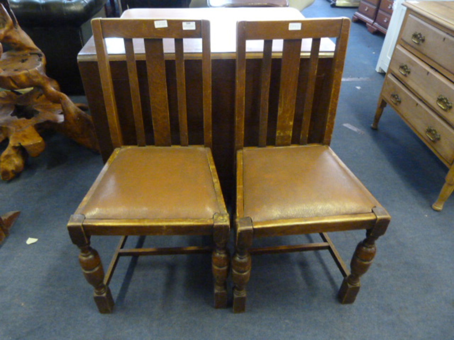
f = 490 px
The wooden chair back located at column 289, row 75 and the point at column 79, row 124 sit about 1.31 m from each other.
Of the two, the point at column 70, row 156 and the wooden chair back located at column 289, row 75, the farther is the point at column 70, row 156.
The real-world distance between the table top located at column 217, row 32 and the chair seat cushion located at column 155, row 186 is approximately 0.80 m.
Seen from the camera, the chair seat cushion located at column 155, row 186 lies at a depth of 1.70 m.
The distance between the lens and the table top located at column 217, row 32 is 2.12 m.
Comparing how far the point at column 377, row 212 and the point at column 79, row 124 are from the camera, the nearer is the point at column 377, row 212.
Seen from the camera, the point at column 331, row 222 lies at a depth of 1.60 m.
